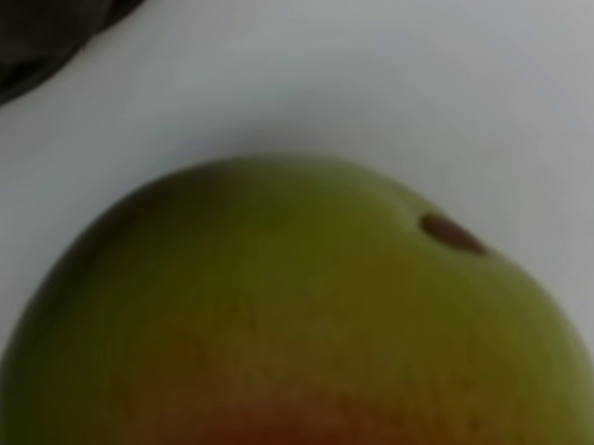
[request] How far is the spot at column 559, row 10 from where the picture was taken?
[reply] 14.6 centimetres
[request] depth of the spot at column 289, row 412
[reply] 8.1 centimetres
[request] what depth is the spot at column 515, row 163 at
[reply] 14.5 centimetres
